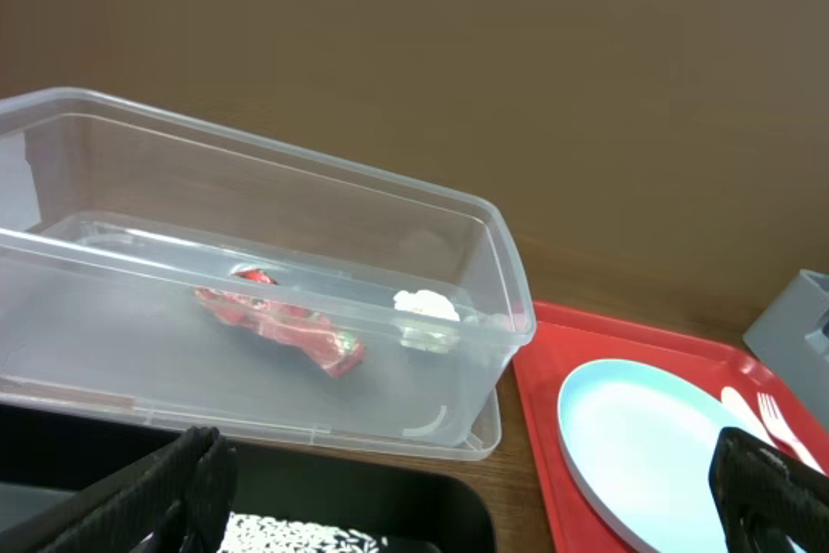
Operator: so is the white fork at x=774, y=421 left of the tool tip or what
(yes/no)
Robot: No
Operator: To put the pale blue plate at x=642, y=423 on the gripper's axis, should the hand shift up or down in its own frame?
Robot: The gripper should go down.
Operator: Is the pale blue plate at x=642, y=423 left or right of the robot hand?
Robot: I'd say right.
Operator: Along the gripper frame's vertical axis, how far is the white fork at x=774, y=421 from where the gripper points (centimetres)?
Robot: The gripper should go 23.8 centimetres down.
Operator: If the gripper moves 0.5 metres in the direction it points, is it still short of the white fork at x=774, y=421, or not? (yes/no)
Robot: No
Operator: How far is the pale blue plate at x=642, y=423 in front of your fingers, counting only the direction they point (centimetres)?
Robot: About 22.9 centimetres, forward only.
